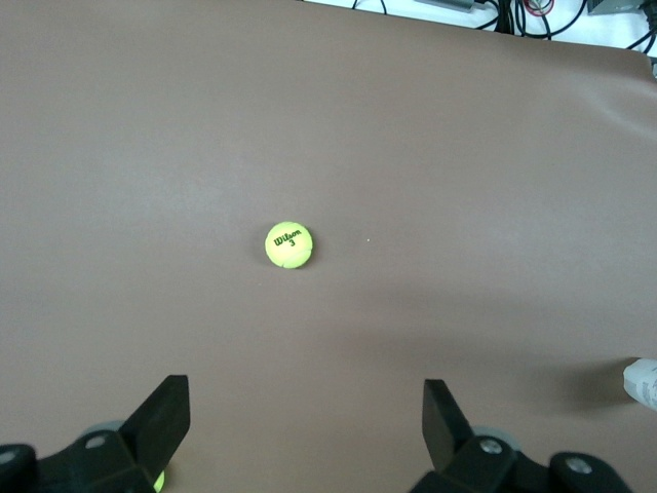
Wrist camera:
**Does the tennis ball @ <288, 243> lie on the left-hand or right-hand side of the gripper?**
Left

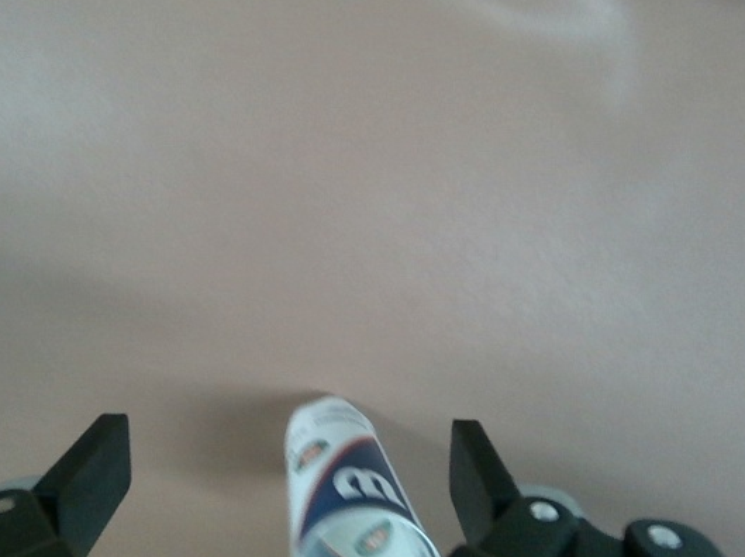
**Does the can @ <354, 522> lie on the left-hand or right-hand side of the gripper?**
Right

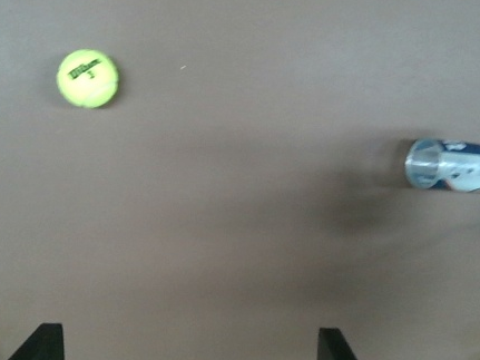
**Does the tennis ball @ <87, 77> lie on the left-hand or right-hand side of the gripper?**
Left

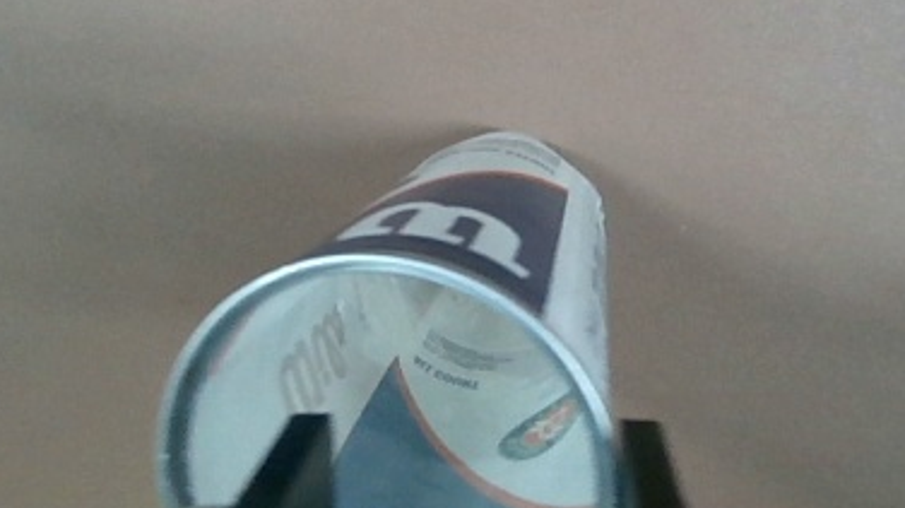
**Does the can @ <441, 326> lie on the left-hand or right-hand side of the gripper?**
Left

